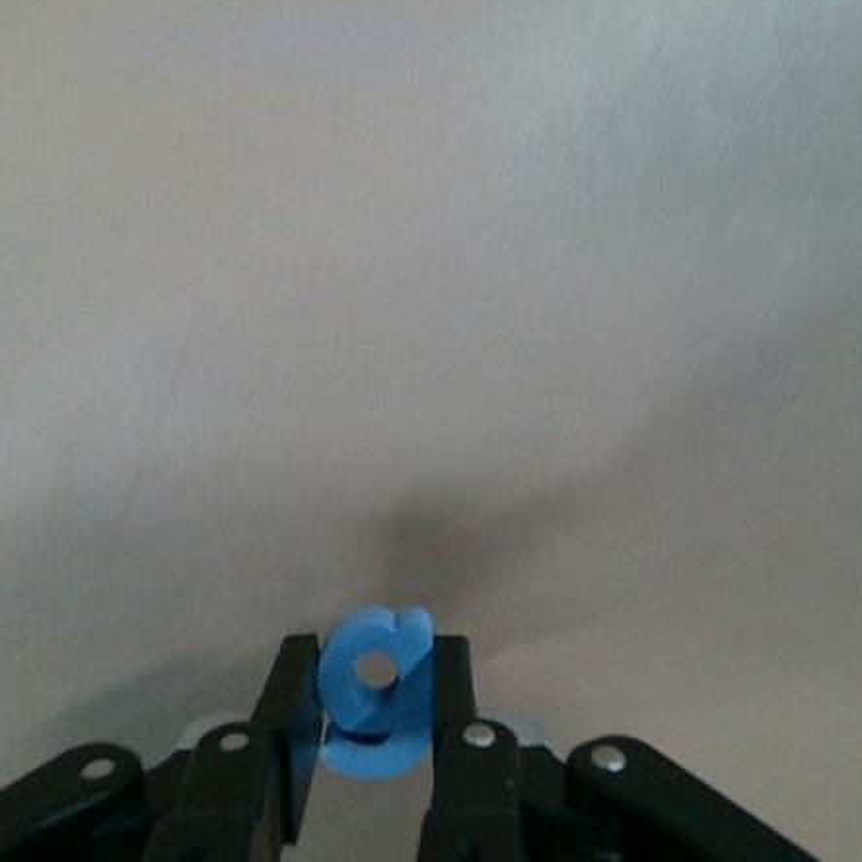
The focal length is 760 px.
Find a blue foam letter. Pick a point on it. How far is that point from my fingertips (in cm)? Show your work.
Where the fingertips would meet: at (374, 672), depth ≈ 16.4 cm
Blue foam letter: at (376, 695), depth ≈ 14.8 cm
Ahead = object depth − fingertip depth = 14.8 − 16.4 = -1.6 cm
Right of the fingertips ≈ 0.1 cm
Down from the fingertips ≈ -0.1 cm
Straight-line distance = √(ahead² + right² + down²) = √((-1.6)² + 0.1² + (-0.1)²) = 1.6 cm
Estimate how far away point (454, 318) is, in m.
0.185
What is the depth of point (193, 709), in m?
0.199
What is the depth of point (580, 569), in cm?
19.0
